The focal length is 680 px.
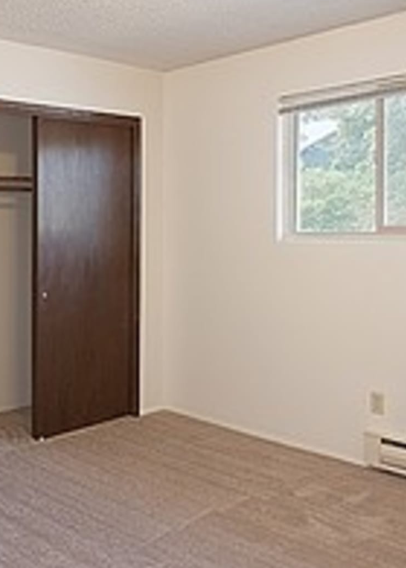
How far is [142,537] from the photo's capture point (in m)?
2.81

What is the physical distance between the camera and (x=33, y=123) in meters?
4.05

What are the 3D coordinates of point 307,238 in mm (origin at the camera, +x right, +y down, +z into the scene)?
(595, -258, 3902)

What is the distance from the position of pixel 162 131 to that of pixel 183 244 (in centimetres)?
80

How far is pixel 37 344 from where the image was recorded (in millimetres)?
4130

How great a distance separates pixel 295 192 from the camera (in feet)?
13.3

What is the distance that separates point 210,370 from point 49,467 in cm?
128

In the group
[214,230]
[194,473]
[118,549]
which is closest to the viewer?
[118,549]

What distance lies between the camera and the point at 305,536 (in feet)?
9.24

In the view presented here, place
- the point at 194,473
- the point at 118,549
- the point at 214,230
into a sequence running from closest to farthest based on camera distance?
the point at 118,549, the point at 194,473, the point at 214,230

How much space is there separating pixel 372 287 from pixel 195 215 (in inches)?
55.5

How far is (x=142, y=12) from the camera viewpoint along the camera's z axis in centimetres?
333

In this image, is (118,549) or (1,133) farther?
(1,133)

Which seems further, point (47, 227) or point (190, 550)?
point (47, 227)

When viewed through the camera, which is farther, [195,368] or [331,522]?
[195,368]

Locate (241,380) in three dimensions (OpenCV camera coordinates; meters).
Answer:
(0.24, 0.60, 4.29)

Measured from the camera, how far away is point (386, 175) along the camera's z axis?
3.57 metres

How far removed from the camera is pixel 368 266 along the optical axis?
11.8ft

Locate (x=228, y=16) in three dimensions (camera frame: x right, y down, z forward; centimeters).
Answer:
(13, -134, 341)

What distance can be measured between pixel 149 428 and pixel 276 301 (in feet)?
3.84

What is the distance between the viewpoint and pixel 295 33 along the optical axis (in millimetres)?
3739

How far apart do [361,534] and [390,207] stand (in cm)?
165

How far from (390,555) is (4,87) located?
3081mm
